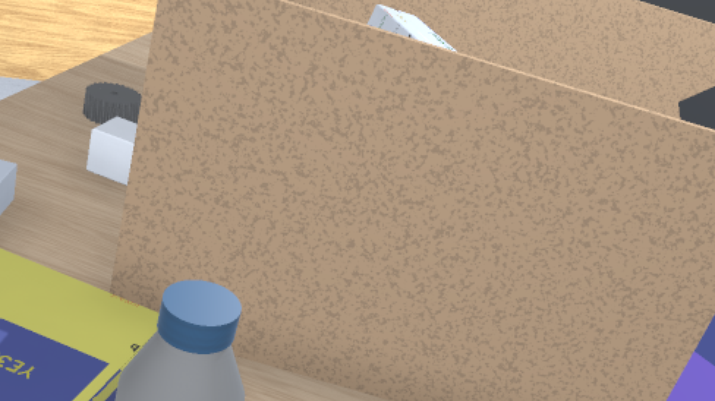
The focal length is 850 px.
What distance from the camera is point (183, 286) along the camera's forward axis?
328mm

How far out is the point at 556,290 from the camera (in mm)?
484

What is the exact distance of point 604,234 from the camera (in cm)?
46.7

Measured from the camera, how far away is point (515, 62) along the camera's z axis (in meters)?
0.831

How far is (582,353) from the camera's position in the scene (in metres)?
0.499

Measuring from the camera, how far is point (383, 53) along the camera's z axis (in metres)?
0.438

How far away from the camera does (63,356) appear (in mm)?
449

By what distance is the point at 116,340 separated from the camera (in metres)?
0.472

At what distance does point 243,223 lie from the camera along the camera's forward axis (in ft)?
1.596
